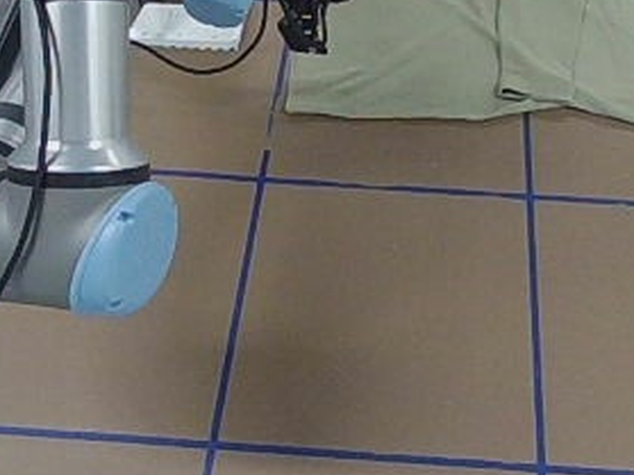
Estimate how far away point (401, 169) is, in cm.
126.4
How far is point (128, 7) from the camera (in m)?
0.69
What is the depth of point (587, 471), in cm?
100.3
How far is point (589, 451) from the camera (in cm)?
101.7
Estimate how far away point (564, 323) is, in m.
1.12
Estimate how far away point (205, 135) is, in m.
1.30
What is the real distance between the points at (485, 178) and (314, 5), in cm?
35.8
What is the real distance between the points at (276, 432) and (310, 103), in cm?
53.4
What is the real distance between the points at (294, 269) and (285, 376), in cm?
15.8
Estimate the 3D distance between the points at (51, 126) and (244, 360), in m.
0.50
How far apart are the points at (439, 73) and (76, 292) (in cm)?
83.0
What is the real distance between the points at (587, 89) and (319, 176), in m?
0.45
